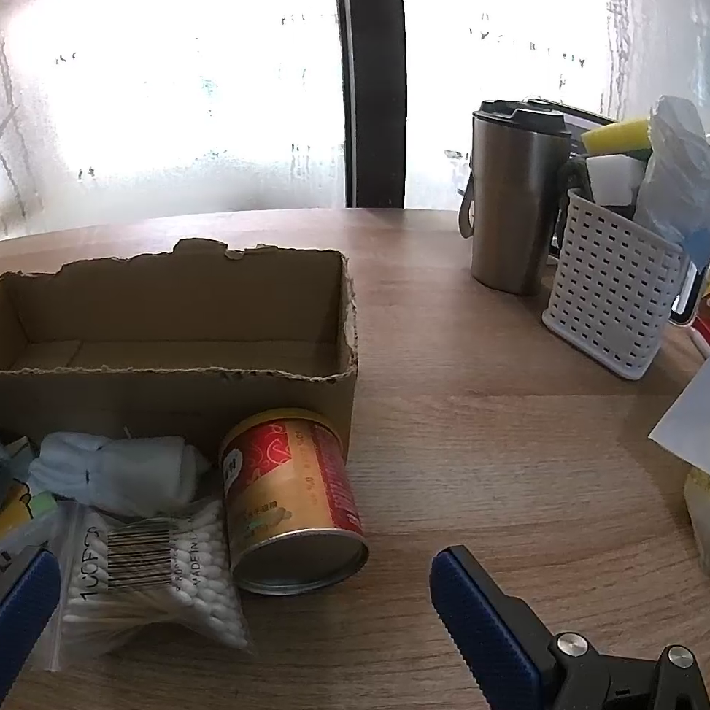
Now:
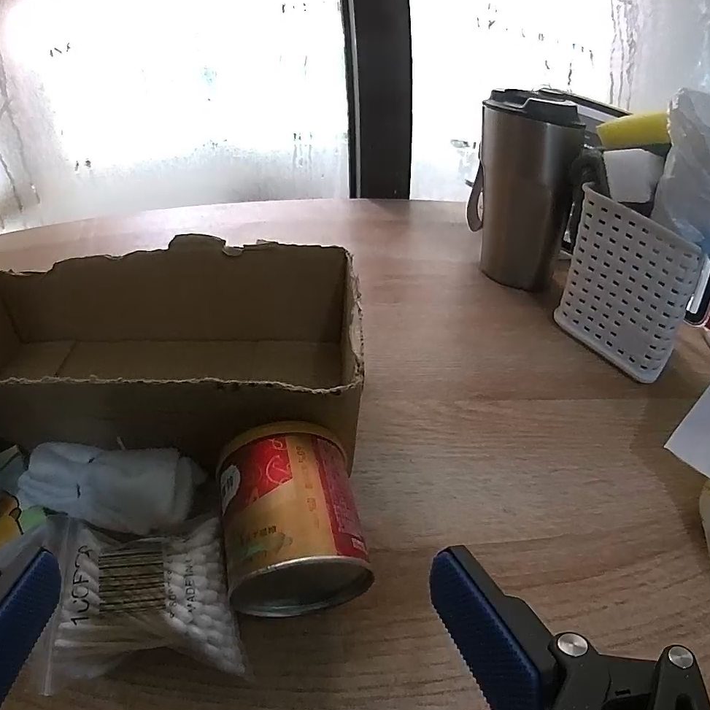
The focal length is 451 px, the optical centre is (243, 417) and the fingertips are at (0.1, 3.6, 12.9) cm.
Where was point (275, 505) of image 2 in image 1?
[275, 483]
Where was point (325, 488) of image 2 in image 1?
[322, 469]
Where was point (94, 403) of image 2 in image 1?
[102, 395]
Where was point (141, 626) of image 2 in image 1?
[147, 602]
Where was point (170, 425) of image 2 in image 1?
[176, 415]
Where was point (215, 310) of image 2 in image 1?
[217, 311]
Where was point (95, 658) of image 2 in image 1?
[102, 635]
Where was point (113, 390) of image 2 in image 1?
[122, 381]
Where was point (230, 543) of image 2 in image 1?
[232, 524]
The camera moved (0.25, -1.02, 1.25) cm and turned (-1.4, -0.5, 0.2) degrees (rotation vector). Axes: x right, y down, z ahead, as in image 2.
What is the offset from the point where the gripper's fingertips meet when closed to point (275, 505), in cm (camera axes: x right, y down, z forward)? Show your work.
Same point in image 1: (275, 483)
Lens distortion: small
With the camera's turn undone = (275, 483) rotated by (1.4, 0.5, -0.2) degrees = (279, 472)
Shift in y = 472 - 505 = -33 px
Pixels from centre = 472 - 417 = 55 px
Depth = (focal length × move down - pixels from centre × move ahead) / shift = (451 × (-1.02) - 55 × 1.25) / (-33) = (-460.02 - 68.75) / (-33) = -528.77 / (-33) = 16.0 cm
Right of the camera = (x - centre x) × depth / focal length = (275 - 243) × 16.0 / 451 = 1.1 cm
Down from the camera = (y - centre y) × depth / focal length = (505 - 417) × 16.0 / 451 = 3.1 cm
Offset = (right, down, depth) - fingertips = (1.1, 3.1, 16.0) - (0.1, 3.6, 12.9) = (1.0, -0.5, 3.1) cm
Between the fingers? no
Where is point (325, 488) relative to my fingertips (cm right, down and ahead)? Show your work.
Same point in image 1: (322, 469)
Lens distortion: small
With the camera's turn undone = (322, 469) rotated by (1.4, 0.5, -0.2) degrees = (326, 458)
Shift in y = 458 - 488 = -30 px
Pixels from centre = 458 - 417 = 41 px
Depth = (focal length × move down - pixels from centre × move ahead) / shift = (451 × (-1.02) - 41 × 1.25) / (-30) = (-460.02 - 51.25) / (-30) = -511.27 / (-30) = 17.0 cm
Right of the camera = (x - centre x) × depth / focal length = (325 - 243) × 17.0 / 451 = 3.1 cm
Down from the camera = (y - centre y) × depth / focal length = (488 - 417) × 17.0 / 451 = 2.7 cm
Offset = (right, down, depth) - fingertips = (3.1, 2.7, 17.0) - (0.1, 3.6, 12.9) = (3.0, -0.9, 4.1) cm
Between the fingers? no
